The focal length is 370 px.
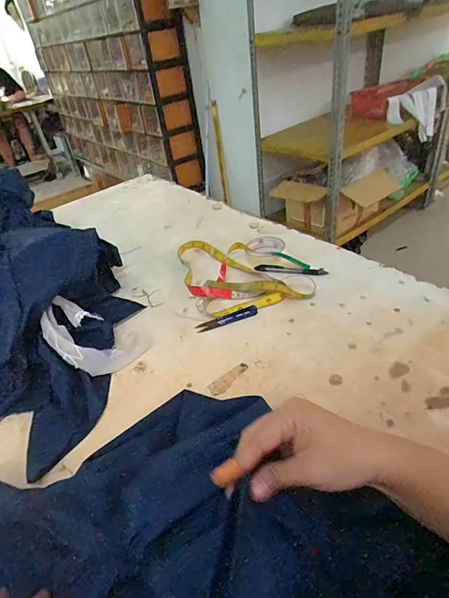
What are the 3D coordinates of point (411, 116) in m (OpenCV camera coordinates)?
(0.927, -0.906, 1.841)

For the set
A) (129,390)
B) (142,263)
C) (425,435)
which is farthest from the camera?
(142,263)

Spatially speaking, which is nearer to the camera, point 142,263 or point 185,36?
point 142,263

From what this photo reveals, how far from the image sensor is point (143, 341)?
0.609 metres

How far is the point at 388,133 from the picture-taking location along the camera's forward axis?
1865 mm

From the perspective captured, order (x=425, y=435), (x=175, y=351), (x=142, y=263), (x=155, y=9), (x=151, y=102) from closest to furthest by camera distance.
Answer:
(x=425, y=435)
(x=175, y=351)
(x=142, y=263)
(x=155, y=9)
(x=151, y=102)

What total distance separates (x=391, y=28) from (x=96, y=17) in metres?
1.658

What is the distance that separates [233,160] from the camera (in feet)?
6.809

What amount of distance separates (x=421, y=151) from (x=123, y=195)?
168.9cm

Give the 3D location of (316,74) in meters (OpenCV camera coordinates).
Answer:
(0.364, -0.882, 1.463)

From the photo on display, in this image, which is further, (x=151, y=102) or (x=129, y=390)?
(x=151, y=102)

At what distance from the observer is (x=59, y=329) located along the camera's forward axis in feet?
1.952

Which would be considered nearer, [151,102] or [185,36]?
[185,36]

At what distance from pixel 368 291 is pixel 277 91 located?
4.461 ft

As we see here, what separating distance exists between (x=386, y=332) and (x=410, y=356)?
55 mm

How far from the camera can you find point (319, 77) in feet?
4.788

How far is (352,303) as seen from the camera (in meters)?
0.611

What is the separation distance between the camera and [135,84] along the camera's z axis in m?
2.141

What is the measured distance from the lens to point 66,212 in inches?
42.72

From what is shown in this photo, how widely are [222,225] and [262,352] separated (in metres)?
0.432

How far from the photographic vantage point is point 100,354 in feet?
1.905

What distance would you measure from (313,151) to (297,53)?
0.381 meters

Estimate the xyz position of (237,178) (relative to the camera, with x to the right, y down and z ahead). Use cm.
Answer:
(7.4, -68.7, 212.2)
